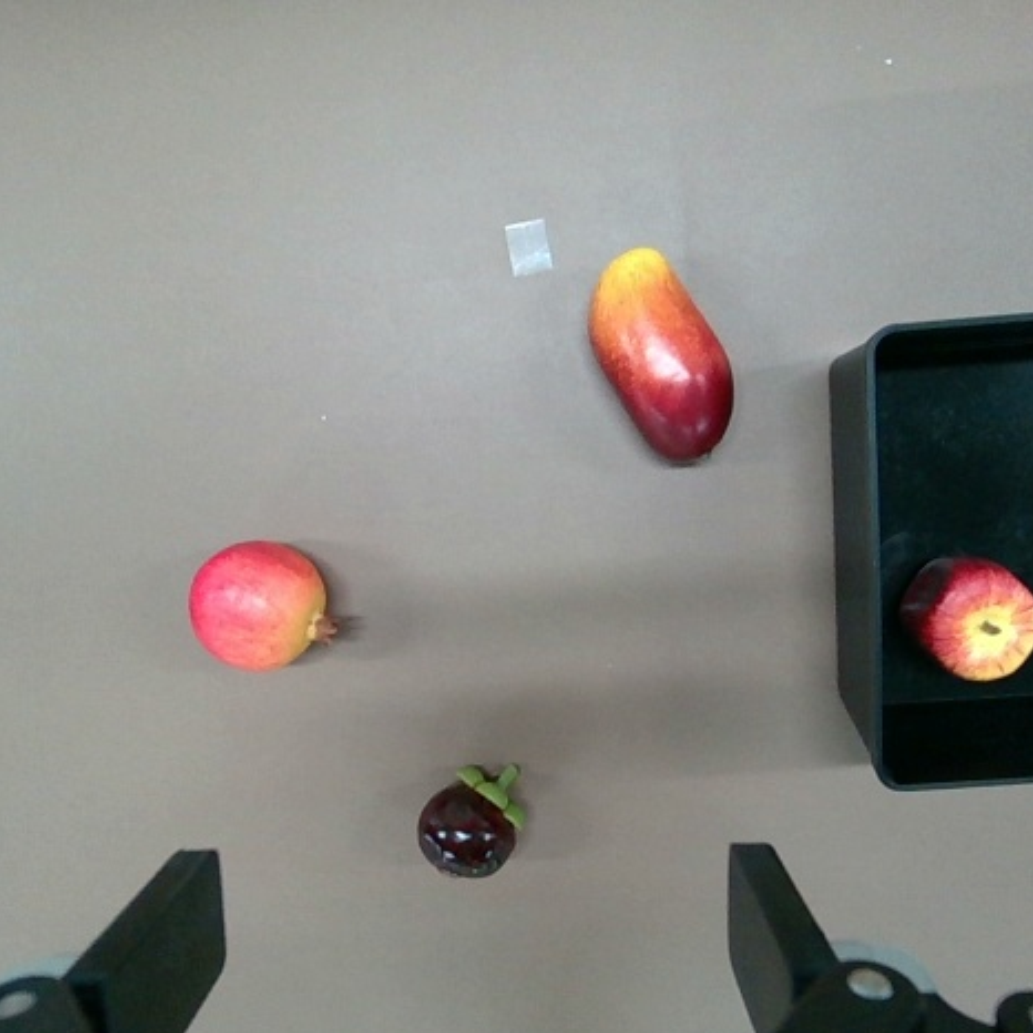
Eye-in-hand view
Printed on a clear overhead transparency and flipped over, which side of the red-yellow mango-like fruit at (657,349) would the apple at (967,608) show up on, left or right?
Left.
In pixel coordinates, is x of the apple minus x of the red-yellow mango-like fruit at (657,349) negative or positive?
Positive.
